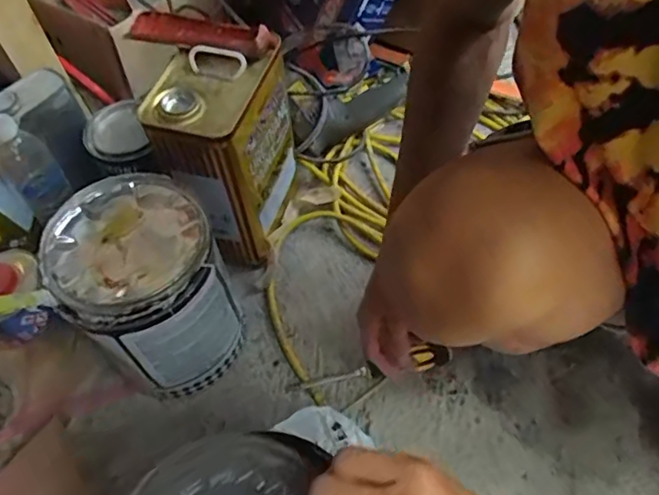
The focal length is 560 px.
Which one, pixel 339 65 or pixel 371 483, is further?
pixel 339 65

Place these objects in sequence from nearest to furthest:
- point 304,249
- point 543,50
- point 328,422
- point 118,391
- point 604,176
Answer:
point 543,50
point 604,176
point 328,422
point 118,391
point 304,249

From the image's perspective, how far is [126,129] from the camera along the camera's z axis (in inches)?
28.14

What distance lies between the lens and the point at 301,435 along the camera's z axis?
443mm

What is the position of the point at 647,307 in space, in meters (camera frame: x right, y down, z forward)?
(0.215, 0.041, 0.376)

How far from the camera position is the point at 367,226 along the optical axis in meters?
0.754

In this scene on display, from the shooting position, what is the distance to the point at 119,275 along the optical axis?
1.663 ft

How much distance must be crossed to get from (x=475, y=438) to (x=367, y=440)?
238 mm

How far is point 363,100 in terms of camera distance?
79.0cm

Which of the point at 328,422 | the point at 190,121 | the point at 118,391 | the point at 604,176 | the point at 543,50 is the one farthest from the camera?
the point at 118,391

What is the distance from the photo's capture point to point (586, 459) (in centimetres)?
60.6

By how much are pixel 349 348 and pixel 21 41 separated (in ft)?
1.936

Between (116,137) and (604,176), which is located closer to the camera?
(604,176)

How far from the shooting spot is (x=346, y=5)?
2.559 ft

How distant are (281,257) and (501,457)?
35.5 cm

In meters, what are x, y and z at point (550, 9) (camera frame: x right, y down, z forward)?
(0.106, -0.114, 0.267)

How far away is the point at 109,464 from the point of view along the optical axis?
1.988ft

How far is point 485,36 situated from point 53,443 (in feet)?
2.021

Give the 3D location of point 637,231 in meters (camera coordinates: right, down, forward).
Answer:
(0.191, -0.010, 0.345)

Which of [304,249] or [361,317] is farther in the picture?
[304,249]

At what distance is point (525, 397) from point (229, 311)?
0.352m

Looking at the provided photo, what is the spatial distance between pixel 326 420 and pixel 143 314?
18.7cm

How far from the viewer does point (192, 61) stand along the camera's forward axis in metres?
0.589
